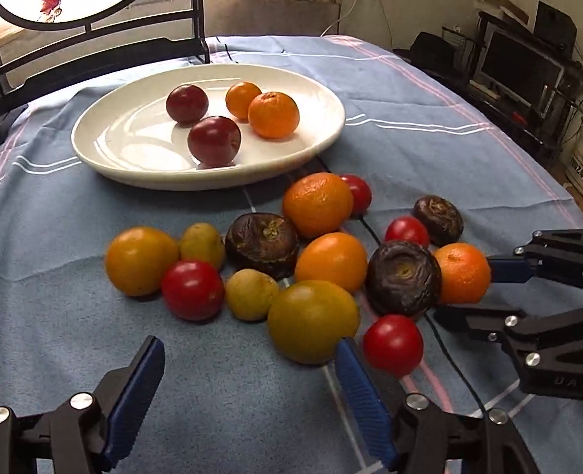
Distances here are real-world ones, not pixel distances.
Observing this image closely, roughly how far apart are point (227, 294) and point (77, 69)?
17.75 inches

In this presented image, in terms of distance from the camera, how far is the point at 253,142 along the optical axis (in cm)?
25.4

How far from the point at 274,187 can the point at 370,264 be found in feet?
0.321

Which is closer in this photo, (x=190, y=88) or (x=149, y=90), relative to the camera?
(x=190, y=88)

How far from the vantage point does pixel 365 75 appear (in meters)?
0.471

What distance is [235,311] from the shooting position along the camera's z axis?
14.2 cm

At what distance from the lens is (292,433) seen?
0.112 m

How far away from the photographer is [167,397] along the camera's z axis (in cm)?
11.5

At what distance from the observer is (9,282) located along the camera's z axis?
0.134 metres

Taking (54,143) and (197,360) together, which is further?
(54,143)

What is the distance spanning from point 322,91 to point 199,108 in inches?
5.11

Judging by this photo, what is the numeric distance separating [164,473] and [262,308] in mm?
90

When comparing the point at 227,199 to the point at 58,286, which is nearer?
the point at 58,286

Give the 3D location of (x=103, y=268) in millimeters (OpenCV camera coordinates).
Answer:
(-113, 18, 157)

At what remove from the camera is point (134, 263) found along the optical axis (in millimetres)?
133

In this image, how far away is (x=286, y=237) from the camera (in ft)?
0.554

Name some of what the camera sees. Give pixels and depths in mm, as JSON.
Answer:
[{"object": "red tomato", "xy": [392, 344], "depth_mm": 125}, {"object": "yellow-green citrus", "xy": [312, 322], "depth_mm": 121}]

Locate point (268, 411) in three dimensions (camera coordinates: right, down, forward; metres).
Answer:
(-0.008, 0.077, 0.118)
